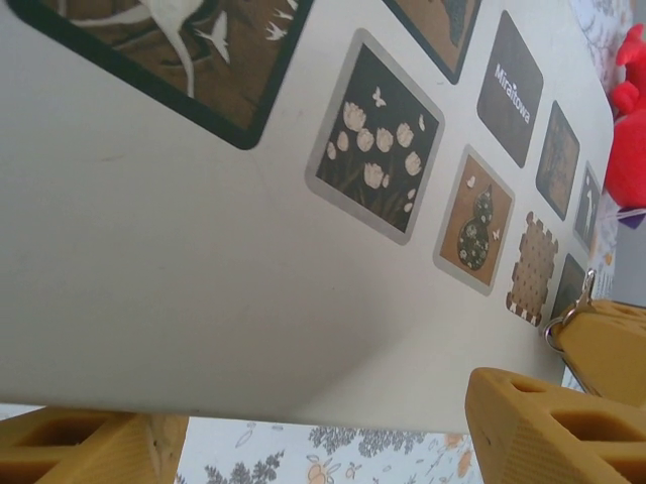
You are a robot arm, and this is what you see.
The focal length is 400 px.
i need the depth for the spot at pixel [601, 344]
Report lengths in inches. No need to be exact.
Approximately 6 in.
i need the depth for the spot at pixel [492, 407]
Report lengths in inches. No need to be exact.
Approximately 3 in.
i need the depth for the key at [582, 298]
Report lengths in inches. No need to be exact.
Approximately 7 in.
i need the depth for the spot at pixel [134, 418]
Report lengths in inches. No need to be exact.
Approximately 3 in.
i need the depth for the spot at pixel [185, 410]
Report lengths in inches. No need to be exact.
Approximately 3 in.
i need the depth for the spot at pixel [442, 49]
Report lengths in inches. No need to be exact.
Approximately 4 in.
